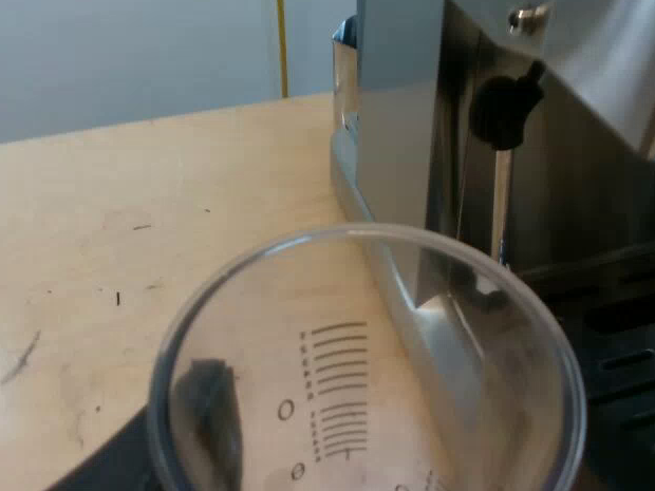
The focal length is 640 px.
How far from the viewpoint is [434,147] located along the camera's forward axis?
0.951 ft

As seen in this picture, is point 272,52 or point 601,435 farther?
point 272,52

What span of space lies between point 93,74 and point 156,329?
0.653 m

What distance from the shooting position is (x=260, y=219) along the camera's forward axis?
19.02 inches

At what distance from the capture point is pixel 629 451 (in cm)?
7.9

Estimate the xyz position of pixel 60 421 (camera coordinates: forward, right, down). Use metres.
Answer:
(0.363, -0.150, 0.099)

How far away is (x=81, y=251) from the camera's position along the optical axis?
46.3 centimetres

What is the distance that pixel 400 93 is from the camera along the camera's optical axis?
1.031ft

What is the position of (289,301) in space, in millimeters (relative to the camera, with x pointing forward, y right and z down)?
(104, -6, 9)

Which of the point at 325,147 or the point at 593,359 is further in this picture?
the point at 325,147

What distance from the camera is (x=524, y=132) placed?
0.944 ft

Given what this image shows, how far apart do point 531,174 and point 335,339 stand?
222mm

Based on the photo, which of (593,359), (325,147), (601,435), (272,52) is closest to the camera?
(601,435)

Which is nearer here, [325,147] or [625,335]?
[625,335]

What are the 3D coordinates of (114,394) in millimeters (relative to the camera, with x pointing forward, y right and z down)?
(375, -124, 87)

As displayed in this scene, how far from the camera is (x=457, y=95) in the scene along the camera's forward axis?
27.1cm

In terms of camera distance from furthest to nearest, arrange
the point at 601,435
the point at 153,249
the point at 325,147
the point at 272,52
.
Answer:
the point at 272,52 → the point at 325,147 → the point at 153,249 → the point at 601,435

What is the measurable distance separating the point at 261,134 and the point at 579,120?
319mm

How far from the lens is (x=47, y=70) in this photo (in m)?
0.920

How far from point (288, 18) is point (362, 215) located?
63.5cm

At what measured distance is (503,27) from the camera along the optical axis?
0.688ft

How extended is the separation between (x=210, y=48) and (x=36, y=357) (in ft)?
2.201

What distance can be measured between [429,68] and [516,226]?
0.327 ft
